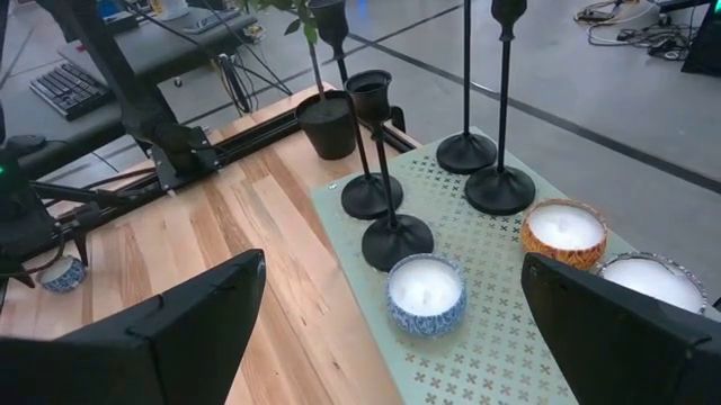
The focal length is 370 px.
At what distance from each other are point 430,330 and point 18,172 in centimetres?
63.7

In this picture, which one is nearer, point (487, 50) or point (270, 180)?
point (270, 180)

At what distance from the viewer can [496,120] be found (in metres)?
2.233

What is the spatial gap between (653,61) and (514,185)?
289.0cm

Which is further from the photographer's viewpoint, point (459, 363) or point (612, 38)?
point (612, 38)

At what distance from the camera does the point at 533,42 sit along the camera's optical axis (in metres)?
2.965

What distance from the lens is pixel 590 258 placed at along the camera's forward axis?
285mm

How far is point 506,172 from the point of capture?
0.379m

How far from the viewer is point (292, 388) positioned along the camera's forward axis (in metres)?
0.427

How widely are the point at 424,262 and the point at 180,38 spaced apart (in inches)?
42.34

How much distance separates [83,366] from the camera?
4.5cm

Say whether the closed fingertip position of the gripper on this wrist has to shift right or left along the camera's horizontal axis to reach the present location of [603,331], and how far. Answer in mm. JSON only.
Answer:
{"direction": "right", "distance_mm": 40}

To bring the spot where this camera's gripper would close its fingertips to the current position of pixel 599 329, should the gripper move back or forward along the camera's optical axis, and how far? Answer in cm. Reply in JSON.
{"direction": "back", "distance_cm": 3.3}

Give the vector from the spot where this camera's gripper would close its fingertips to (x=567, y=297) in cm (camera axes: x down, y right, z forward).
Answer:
(0.4, 3.9, -2.3)

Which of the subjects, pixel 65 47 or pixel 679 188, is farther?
pixel 679 188

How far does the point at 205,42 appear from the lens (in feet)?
3.336

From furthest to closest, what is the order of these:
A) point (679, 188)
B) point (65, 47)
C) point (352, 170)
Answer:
point (679, 188), point (65, 47), point (352, 170)

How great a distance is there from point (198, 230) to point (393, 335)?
1.603ft

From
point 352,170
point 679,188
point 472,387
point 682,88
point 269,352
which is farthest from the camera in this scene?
point 682,88

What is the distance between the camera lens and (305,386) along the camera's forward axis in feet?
1.397

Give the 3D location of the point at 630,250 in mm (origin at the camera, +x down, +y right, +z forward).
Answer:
(40, 227, 305)

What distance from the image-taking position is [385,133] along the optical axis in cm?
74.7

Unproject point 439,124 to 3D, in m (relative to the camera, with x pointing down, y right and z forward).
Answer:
(-0.493, 0.493, 2.279)

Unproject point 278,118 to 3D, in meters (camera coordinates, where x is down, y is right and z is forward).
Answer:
(-0.202, -0.195, 0.871)

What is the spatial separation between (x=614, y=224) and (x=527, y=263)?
176.0 cm

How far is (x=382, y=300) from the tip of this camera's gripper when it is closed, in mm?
218

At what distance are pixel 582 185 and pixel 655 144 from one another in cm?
49.6
